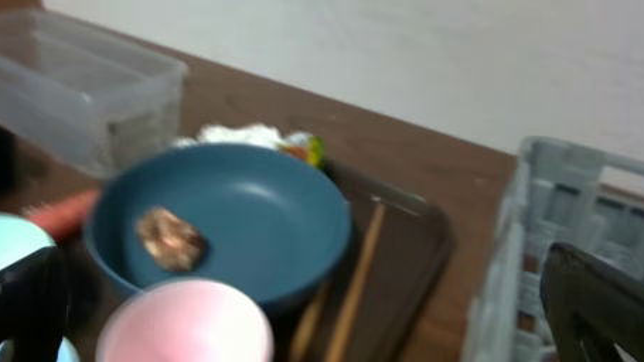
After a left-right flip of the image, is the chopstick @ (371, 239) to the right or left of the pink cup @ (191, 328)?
left
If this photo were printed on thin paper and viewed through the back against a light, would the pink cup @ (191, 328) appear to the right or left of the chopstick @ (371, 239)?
right
